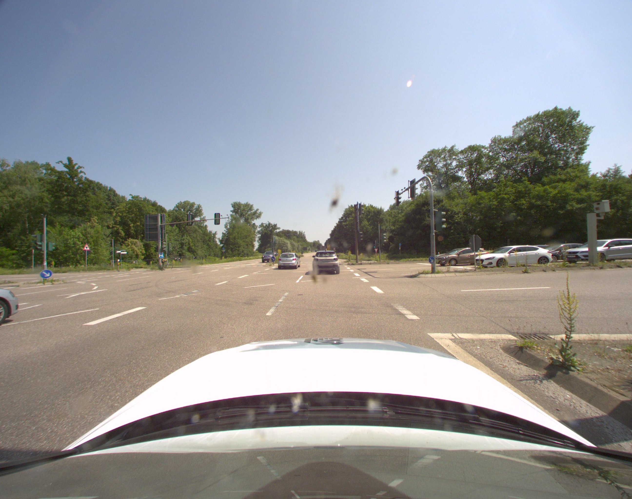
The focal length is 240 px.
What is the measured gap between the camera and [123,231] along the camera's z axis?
227 ft

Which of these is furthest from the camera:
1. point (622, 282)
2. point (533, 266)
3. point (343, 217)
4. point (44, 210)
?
point (343, 217)

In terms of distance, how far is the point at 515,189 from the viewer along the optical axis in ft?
109

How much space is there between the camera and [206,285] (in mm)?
10958

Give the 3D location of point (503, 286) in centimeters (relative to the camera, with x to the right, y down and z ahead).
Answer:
(660, 138, 854)

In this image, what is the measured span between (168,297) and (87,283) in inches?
495

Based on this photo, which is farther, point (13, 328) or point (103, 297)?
point (103, 297)

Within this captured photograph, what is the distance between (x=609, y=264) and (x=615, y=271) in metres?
2.20

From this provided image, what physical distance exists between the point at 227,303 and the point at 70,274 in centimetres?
3063

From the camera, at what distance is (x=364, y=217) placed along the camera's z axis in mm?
55050

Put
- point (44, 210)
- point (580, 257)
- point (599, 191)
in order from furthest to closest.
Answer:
point (44, 210) → point (599, 191) → point (580, 257)

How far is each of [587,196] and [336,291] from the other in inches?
1524

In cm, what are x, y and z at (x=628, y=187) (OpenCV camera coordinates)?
(3860, -750, 2959)

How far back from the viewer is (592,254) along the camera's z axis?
12878mm

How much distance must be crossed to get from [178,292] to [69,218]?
191ft

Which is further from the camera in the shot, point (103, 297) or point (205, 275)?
point (205, 275)

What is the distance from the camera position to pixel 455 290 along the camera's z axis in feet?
26.3

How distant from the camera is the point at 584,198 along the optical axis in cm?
2912

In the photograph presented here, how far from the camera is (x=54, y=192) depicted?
1858 inches

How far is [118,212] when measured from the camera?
60633 millimetres

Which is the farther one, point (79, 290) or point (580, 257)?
point (580, 257)

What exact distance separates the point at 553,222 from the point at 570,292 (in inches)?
1532

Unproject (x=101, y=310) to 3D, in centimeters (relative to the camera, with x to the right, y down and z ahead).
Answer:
(-589, 166, 636)
